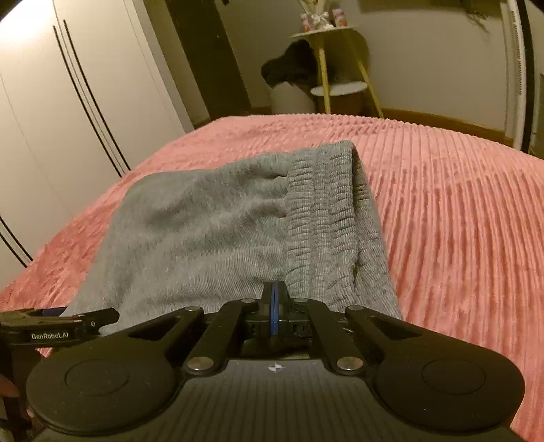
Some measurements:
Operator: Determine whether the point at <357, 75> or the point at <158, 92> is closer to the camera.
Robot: the point at <158, 92>
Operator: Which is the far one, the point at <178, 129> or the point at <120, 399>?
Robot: the point at <178, 129>
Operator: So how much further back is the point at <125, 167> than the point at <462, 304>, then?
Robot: 1.12 m
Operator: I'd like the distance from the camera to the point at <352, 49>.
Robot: 1.35 m
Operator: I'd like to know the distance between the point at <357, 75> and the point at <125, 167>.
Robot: 1.70 m
